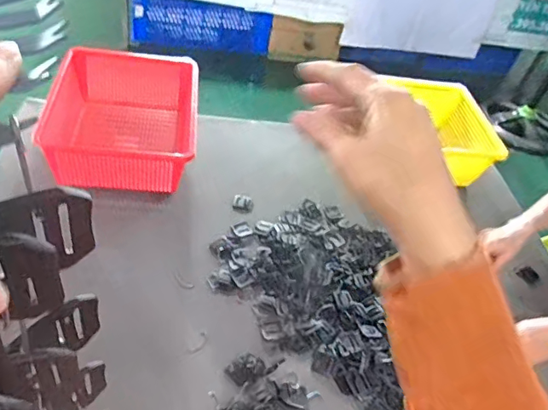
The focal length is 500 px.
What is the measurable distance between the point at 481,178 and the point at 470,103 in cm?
19.8

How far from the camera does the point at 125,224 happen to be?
1077 millimetres

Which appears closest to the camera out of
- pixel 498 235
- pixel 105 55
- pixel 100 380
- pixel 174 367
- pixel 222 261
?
pixel 100 380

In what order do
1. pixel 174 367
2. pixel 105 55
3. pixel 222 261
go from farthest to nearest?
1. pixel 105 55
2. pixel 222 261
3. pixel 174 367

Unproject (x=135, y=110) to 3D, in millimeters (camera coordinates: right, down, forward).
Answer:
(-363, -248, 1275)

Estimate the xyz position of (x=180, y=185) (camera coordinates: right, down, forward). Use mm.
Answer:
(-213, -45, 1114)

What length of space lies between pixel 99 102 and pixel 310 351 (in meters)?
0.831

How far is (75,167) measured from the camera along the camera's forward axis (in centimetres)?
100.3

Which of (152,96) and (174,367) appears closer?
(174,367)

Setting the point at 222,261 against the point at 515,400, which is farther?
the point at 222,261

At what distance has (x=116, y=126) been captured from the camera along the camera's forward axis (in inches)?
48.13

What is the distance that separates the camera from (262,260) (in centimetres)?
97.4

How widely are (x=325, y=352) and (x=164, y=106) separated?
0.770 metres

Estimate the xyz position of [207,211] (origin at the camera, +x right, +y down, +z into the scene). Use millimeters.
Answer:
(-141, 13, 1041)

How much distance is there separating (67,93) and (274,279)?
721mm

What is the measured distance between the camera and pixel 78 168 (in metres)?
1.007

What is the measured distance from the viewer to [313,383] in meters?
0.823

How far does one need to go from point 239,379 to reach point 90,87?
0.847 meters

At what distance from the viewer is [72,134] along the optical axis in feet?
3.813

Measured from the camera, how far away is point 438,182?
27.8 centimetres

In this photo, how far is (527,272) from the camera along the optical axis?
44.45 inches

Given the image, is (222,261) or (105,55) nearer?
(222,261)

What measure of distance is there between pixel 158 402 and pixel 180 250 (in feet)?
0.944
